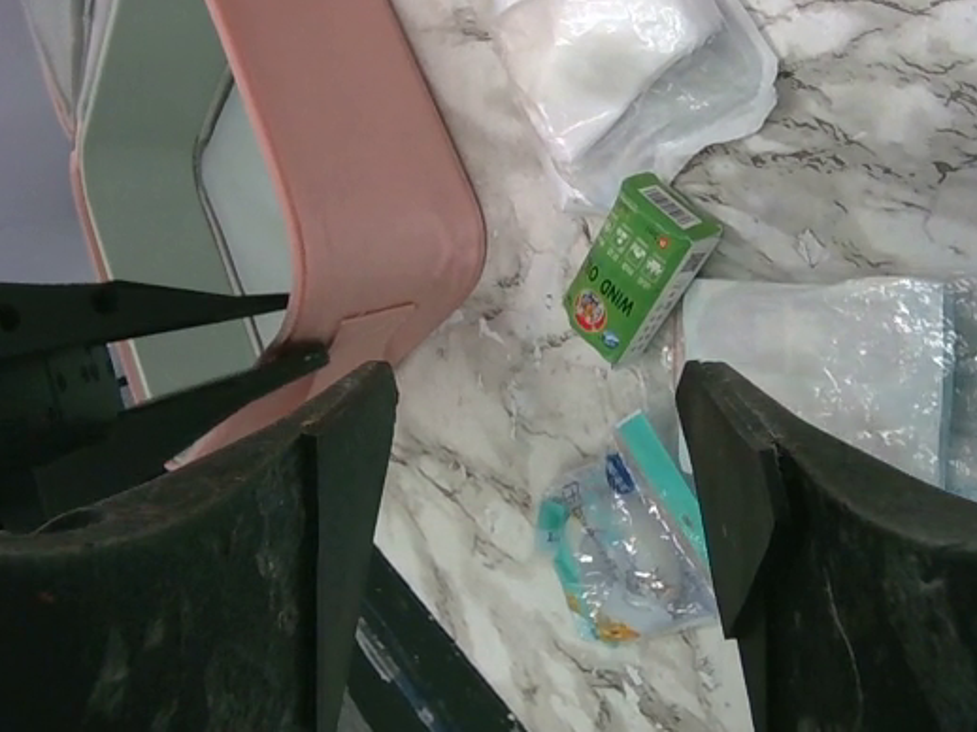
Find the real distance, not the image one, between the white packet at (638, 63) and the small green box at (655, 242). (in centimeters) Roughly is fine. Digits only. 6
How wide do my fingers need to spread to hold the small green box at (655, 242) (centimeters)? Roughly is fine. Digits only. 3
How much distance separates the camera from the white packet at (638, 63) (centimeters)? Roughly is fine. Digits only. 23
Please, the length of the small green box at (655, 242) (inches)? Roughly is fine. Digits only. 2
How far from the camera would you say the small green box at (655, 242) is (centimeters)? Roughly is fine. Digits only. 23
